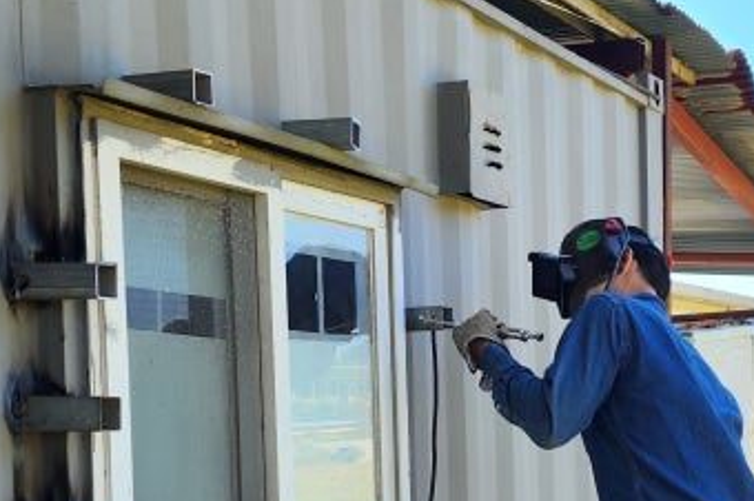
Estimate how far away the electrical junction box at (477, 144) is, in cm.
350.0
